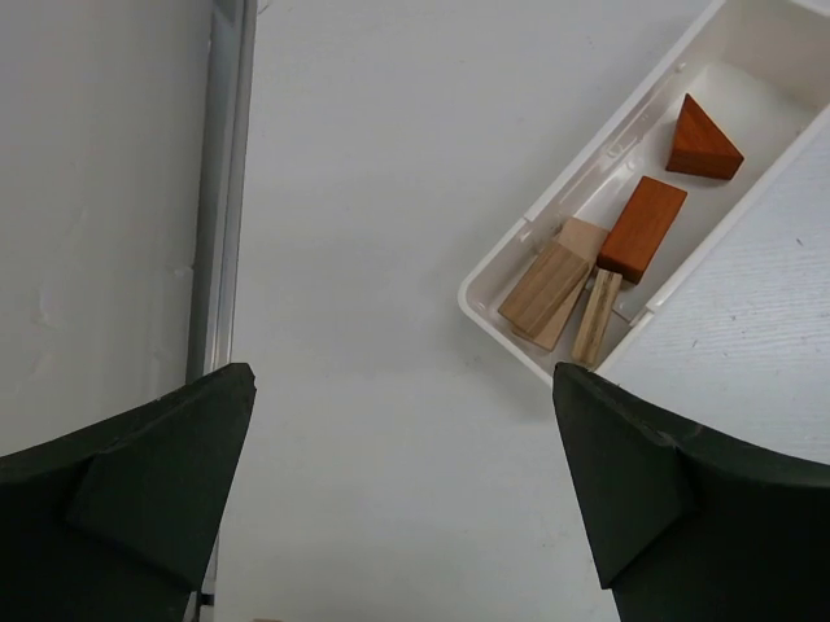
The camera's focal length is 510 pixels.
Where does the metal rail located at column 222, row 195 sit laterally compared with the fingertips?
left 6.9 inches
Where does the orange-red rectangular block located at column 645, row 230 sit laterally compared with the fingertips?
right 5.9 inches
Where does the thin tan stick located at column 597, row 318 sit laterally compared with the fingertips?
right 4.7 inches
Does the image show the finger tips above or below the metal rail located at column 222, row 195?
below
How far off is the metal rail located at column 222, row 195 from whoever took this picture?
about 18.4 inches
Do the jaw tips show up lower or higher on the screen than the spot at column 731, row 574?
higher
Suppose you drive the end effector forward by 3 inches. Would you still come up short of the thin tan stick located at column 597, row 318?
yes
